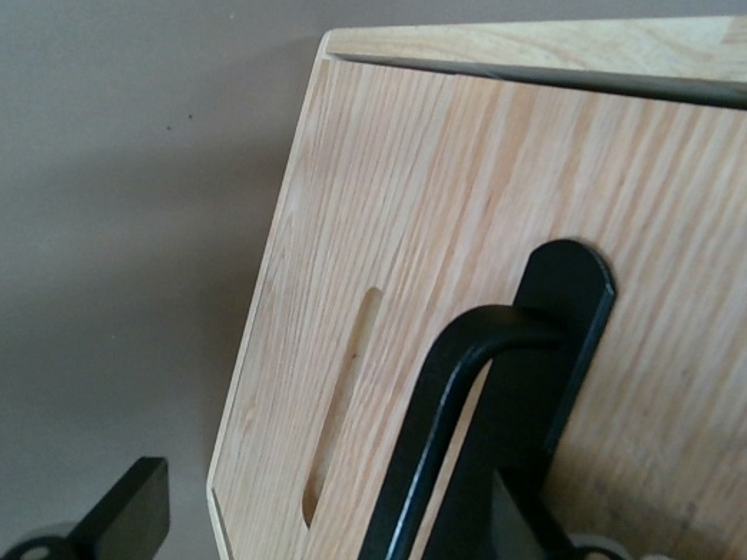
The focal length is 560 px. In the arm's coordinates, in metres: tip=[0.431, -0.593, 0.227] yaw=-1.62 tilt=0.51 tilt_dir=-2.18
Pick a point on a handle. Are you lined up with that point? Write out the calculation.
Handle: pixel (477, 456)
Going straight down, the gripper lands at: (193, 214)
Offset right in the picture ≈ 0.037 m
Offset up in the picture ≈ -0.002 m
Picture right, in the arm's axes = (cos(yaw), sin(yaw)) = (cos(-1.62), sin(-1.62)) = (-0.049, -0.999)
Picture up, in the arm's axes = (-sin(yaw), cos(yaw)) = (0.999, -0.049)
Move = offset right × picture right + offset up × picture up = 0.037 × (-0.049, -0.999) + (-0.002) × (0.999, -0.049) = (-0.004, -0.037) m
New position = tip + move = (0.431, -0.593) + (-0.004, -0.037) = (0.427, -0.630) m
Distance to move = √((-0.004)² + (-0.037)²) = 0.037 m
Lined up (within 0.02 m)? 0.037 ≥ 0.02, so no
